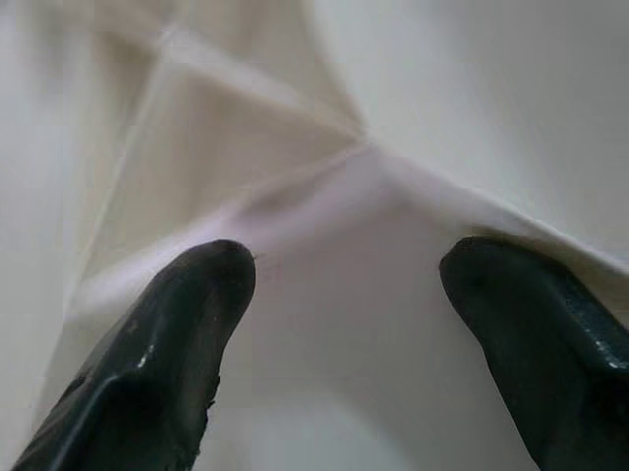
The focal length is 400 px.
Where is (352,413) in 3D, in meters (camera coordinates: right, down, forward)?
(0.008, 0.044, 0.097)

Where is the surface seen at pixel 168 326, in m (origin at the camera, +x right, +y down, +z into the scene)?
(-0.023, 0.014, 0.061)

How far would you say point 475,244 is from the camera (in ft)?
0.28

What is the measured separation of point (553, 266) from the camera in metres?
0.07

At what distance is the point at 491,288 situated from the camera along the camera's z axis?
7.9 centimetres

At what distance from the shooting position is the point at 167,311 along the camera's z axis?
62 millimetres

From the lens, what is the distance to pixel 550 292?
0.07 metres

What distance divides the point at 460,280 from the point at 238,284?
0.164ft

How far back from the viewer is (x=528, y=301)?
68mm

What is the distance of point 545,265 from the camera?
0.229ft

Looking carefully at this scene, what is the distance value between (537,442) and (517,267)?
30 mm

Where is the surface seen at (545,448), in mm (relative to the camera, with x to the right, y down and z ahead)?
(38, 36, 66)

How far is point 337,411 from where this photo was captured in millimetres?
98

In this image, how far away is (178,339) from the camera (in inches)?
2.43
